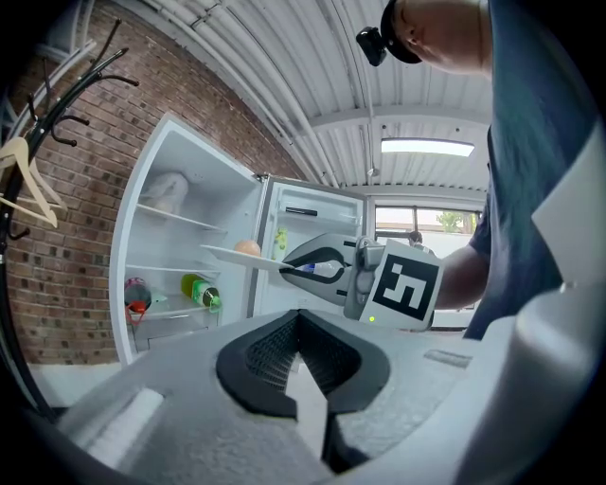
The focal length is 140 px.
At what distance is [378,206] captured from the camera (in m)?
3.160

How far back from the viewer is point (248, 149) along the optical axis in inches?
49.25

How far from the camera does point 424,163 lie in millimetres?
1843

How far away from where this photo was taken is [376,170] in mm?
1869

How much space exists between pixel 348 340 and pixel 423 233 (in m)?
3.799

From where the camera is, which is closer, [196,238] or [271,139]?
[196,238]

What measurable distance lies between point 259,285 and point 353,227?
18.24 inches

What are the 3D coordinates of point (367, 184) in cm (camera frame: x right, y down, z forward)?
(143.0, -124.1, 287.1)

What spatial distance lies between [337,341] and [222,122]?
1.547 m

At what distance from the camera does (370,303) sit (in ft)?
0.410

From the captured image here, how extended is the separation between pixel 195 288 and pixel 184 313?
13.5 centimetres

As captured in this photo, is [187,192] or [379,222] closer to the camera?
[187,192]

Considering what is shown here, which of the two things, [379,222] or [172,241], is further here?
[379,222]

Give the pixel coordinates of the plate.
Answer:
[241, 255]

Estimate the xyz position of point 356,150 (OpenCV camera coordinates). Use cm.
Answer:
(85.1, -143.7, 197.2)

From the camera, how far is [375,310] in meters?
0.121

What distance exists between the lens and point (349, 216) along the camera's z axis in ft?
2.073

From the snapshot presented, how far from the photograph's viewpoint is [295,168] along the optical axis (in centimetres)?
213.6
